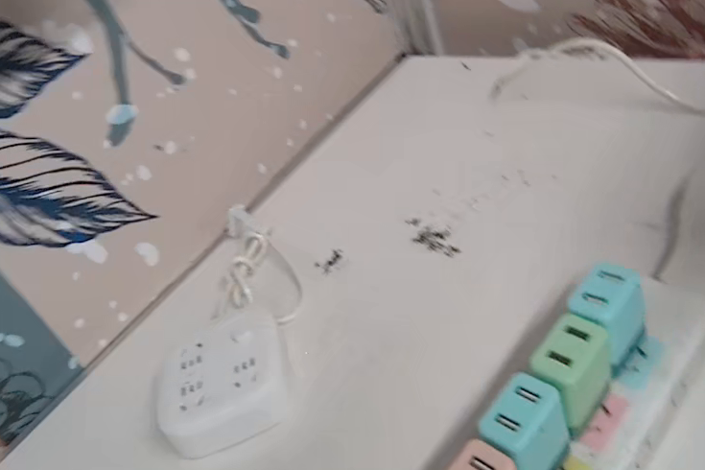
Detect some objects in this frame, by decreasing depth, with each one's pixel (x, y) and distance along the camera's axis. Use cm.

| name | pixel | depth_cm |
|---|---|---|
| white cable | [238, 292] | 58.2 |
| white power strip | [226, 386] | 46.2 |
| teal block | [612, 297] | 34.1 |
| green block | [574, 358] | 32.2 |

